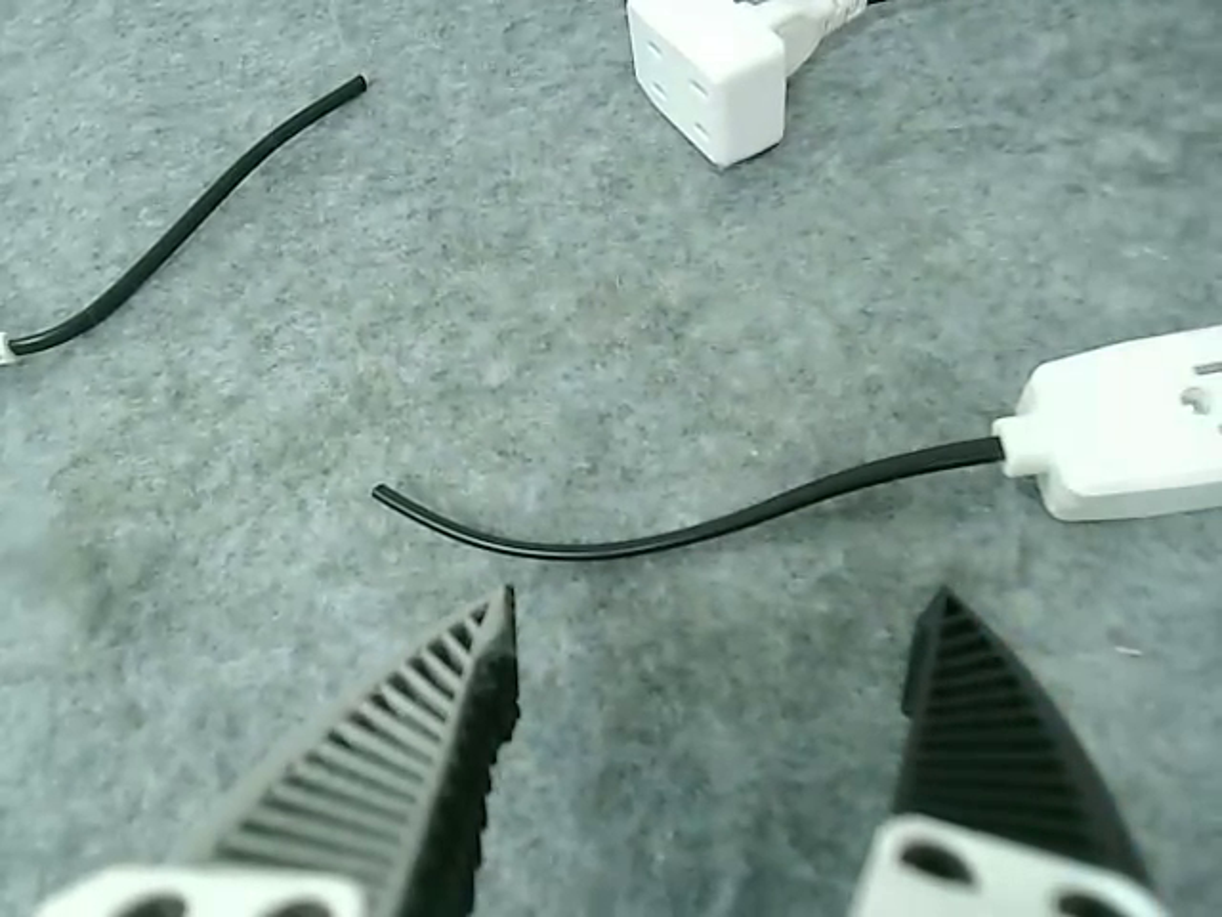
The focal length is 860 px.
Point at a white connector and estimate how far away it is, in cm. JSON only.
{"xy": [1127, 440], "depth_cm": 15.4}
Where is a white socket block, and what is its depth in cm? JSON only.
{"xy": [716, 79], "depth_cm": 20.1}
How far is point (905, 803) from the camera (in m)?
0.079
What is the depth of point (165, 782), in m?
0.173
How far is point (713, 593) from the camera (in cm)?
17.1
